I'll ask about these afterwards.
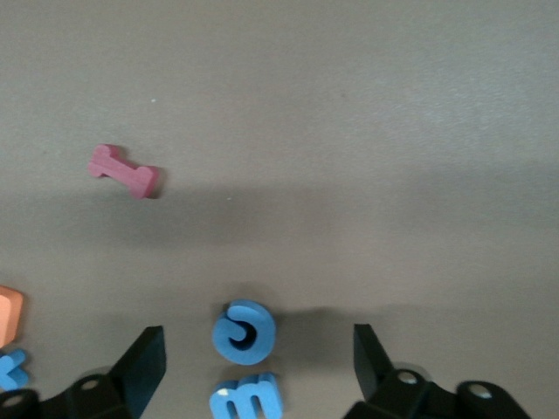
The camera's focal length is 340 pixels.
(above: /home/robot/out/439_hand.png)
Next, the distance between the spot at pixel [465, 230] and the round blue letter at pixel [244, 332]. 4.8 in
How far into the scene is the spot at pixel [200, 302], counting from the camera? 7.1 in
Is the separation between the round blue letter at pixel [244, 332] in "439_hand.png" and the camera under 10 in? yes
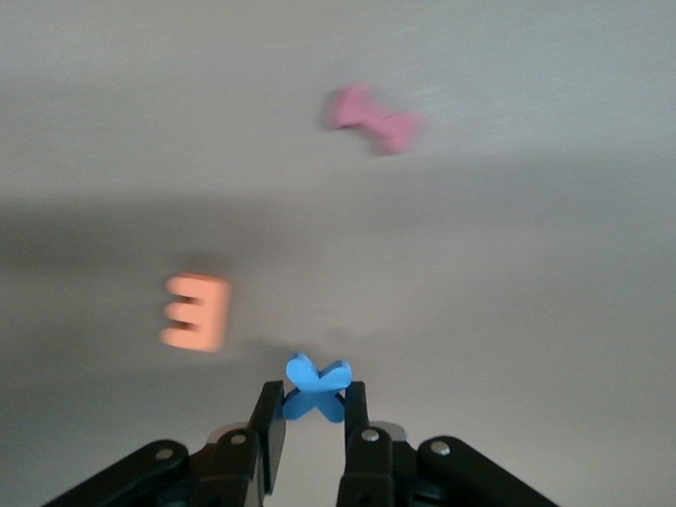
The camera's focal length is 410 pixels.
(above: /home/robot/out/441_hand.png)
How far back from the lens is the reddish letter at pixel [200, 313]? 6.8 in
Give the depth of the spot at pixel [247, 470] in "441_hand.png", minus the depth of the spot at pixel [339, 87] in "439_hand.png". -2.5 in
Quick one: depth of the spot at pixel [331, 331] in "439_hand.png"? 6.9 in
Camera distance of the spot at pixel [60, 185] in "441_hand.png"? 6.4 in
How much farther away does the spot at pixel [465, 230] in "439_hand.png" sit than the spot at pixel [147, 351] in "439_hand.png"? 1.3 in
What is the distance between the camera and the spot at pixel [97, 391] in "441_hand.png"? 7.2 in
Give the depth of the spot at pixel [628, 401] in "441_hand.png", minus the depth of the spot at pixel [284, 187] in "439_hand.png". 1.8 in
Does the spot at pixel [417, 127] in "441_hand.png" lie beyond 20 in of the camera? no
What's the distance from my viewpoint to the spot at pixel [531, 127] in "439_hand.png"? 6.2 in
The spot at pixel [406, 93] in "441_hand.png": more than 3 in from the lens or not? yes
